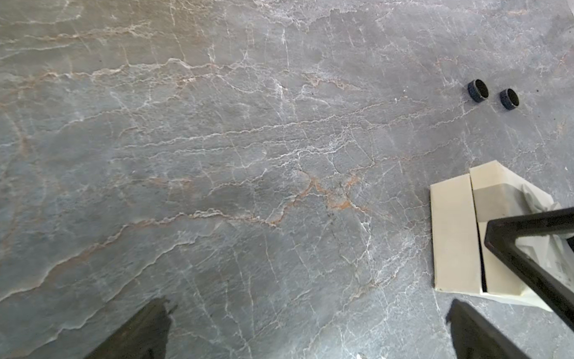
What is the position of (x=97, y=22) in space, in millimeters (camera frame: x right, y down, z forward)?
(-98, -77, 147)

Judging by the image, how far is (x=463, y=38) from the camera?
0.941ft

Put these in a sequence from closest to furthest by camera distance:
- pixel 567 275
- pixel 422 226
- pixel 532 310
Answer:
1. pixel 567 275
2. pixel 422 226
3. pixel 532 310

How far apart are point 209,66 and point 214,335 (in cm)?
13.3

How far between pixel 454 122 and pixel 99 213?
0.27 metres

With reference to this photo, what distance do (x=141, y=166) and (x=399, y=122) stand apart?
0.18 metres

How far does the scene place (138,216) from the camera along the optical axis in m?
0.14

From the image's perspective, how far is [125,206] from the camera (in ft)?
0.44

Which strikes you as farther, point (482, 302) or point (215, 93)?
point (482, 302)

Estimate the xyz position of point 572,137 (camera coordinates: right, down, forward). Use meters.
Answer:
(0.377, -0.051, 0.336)

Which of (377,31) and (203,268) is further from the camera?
(377,31)

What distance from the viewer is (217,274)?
5.60 inches

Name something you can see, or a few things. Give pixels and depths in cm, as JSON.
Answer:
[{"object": "grey table", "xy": [205, 124], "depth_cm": 15.7}]

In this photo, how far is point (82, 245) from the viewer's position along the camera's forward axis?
0.412ft

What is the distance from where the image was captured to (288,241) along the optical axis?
159 millimetres

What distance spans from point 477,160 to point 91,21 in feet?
0.98

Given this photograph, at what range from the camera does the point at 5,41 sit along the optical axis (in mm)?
131

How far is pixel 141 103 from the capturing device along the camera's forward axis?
0.480ft
